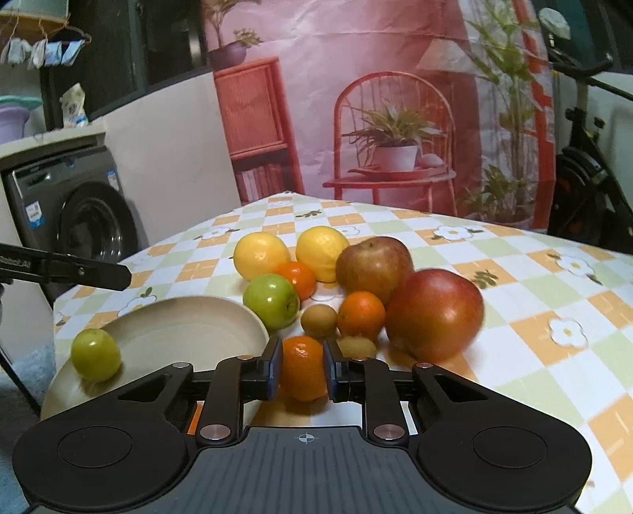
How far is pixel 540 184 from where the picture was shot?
84.3 centimetres

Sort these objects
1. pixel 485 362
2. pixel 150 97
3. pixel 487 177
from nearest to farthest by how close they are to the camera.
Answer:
1. pixel 485 362
2. pixel 487 177
3. pixel 150 97

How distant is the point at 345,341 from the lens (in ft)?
0.605

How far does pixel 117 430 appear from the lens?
0.163ft

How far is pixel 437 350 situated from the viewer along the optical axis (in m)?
0.161

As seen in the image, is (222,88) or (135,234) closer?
(222,88)

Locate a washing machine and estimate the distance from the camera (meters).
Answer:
(74,213), 0.851 meters

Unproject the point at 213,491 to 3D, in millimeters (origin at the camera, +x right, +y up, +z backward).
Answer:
(-16, -38, -40)

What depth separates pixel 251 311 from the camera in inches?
8.84

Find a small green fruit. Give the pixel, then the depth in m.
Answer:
(95,354), 0.186 m

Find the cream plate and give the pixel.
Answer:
(185,328)

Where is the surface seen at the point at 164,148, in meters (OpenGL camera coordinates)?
(-0.612, 0.567, -1.114)

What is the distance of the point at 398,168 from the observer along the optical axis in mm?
874

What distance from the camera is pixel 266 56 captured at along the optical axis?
0.702m

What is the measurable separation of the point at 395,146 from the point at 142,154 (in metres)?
1.071

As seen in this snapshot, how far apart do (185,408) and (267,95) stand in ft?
2.974

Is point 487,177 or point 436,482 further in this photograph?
point 487,177

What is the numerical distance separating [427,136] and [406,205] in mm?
249

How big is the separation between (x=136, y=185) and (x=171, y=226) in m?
0.272

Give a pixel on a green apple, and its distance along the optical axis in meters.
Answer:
(271, 301), 0.226 meters

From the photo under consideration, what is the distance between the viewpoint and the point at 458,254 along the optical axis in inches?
12.21

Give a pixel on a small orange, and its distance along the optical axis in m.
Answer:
(302, 367), 0.134 m
